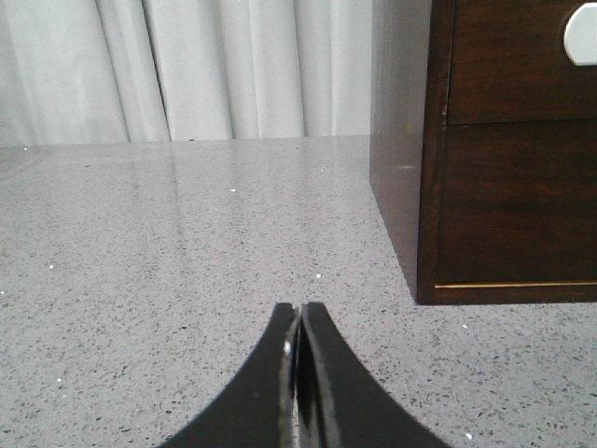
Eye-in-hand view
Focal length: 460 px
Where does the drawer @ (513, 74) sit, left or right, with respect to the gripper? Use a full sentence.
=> To center on the drawer @ (513, 74), the arm must translate right.
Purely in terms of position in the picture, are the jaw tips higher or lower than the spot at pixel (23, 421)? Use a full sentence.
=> In the picture, the jaw tips appear higher than the spot at pixel (23, 421).
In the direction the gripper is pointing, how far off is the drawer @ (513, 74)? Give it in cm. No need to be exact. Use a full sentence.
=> Ignoring sideways offset, the drawer @ (513, 74) is ahead of the fingertips along the tool axis by 15 centimeters.
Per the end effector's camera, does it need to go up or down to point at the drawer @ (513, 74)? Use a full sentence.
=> Aiming the end effector at the drawer @ (513, 74) requires, in the camera image, a move up.
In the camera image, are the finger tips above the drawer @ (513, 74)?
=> No.
